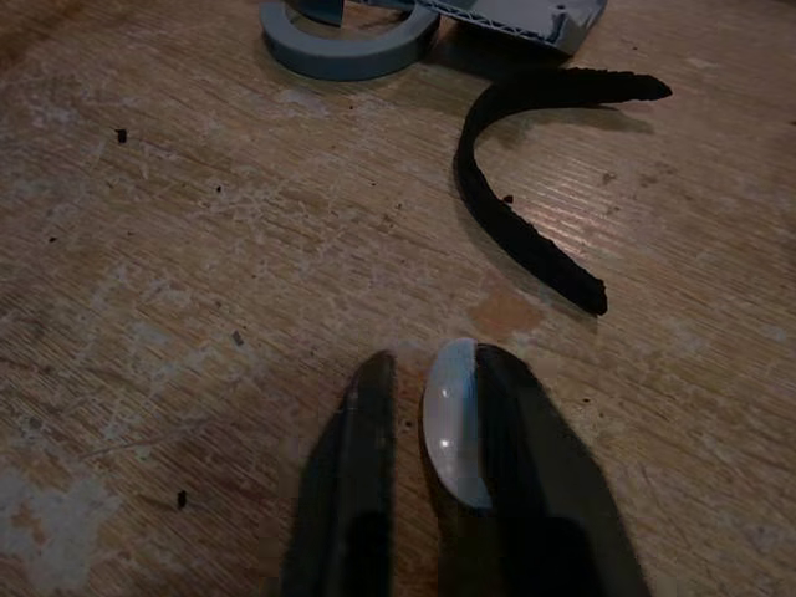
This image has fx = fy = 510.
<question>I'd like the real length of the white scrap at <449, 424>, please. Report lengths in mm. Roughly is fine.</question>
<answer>Maybe 33 millimetres.</answer>
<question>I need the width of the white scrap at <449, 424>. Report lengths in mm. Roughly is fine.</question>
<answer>11 millimetres wide.</answer>
